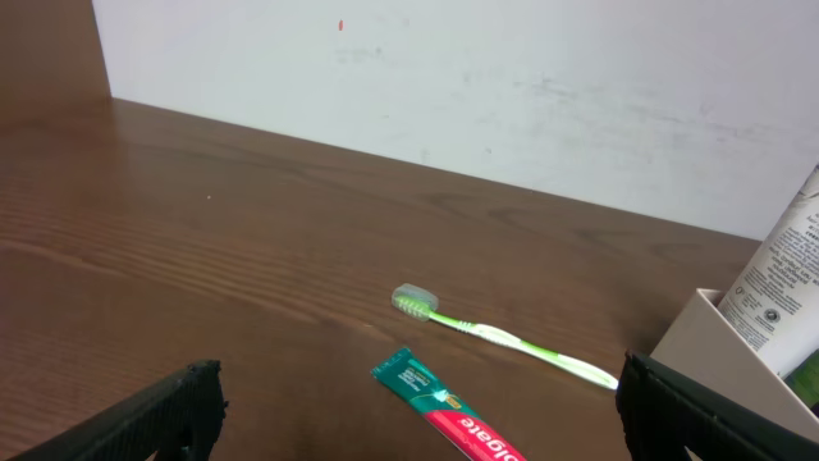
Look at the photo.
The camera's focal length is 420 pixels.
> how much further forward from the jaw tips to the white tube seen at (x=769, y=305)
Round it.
Approx. 13 centimeters.
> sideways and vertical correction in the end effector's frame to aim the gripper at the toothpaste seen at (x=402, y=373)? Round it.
Left: 1 centimeter; down: 14 centimeters.
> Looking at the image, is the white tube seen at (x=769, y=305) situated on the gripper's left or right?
Right.
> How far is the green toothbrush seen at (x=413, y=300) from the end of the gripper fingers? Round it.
Approx. 26 centimeters.
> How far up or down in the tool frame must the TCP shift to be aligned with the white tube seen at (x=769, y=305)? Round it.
Shift 7 centimeters down.
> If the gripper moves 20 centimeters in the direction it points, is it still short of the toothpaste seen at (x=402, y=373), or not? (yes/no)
No.
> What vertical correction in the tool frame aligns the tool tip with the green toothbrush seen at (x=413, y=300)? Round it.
Down: 14 centimeters.
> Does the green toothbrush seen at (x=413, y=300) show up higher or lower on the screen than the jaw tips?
The green toothbrush seen at (x=413, y=300) is higher in the picture.
